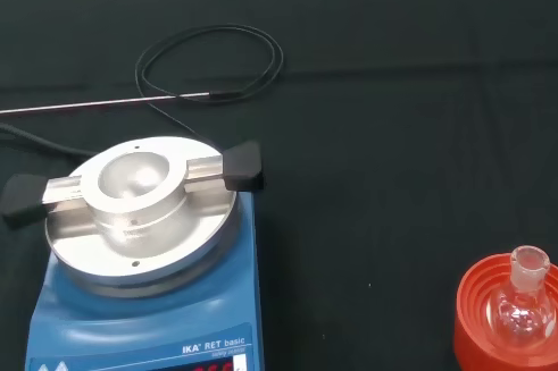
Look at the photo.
Width-wise, the bulb comes in at 0.043 metres.
From one end to the other, the bulb is roughly 0.069 metres.
The range from the camera to the bulb is 0.494 metres.
